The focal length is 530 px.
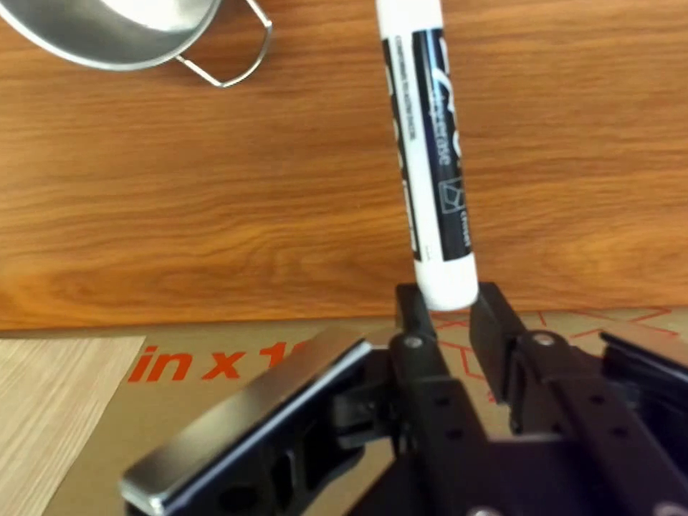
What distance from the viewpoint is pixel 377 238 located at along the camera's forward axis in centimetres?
30.0

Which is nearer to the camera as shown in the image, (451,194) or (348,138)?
(451,194)

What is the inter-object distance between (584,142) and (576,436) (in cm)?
21.5

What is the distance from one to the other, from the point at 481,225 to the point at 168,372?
0.648 feet

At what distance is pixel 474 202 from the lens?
28.5 centimetres

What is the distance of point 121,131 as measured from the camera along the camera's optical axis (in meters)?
0.280

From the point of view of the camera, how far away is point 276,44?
25.3 cm

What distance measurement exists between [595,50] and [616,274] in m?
0.128

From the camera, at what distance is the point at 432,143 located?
148 millimetres

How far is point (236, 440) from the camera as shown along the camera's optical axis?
9.4 cm

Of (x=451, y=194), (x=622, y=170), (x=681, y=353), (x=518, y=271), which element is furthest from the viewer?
(x=518, y=271)

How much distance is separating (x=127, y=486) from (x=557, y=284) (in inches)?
10.83

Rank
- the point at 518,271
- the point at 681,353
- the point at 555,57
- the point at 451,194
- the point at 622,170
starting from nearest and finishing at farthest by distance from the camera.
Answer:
the point at 681,353 → the point at 451,194 → the point at 555,57 → the point at 622,170 → the point at 518,271

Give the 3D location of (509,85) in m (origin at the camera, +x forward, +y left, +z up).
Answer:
(0.254, -0.081, 0.084)

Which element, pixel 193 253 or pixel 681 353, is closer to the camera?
pixel 681 353

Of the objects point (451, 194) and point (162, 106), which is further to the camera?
point (162, 106)

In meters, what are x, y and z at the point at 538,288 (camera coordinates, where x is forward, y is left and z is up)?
(0.309, -0.116, -0.018)

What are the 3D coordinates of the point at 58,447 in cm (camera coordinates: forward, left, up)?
(26.5, 14.1, -9.4)

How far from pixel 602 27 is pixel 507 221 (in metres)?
0.104

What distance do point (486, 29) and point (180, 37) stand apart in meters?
0.140

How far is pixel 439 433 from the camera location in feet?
0.288

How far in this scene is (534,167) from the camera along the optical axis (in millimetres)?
273

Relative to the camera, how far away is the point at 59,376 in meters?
0.313
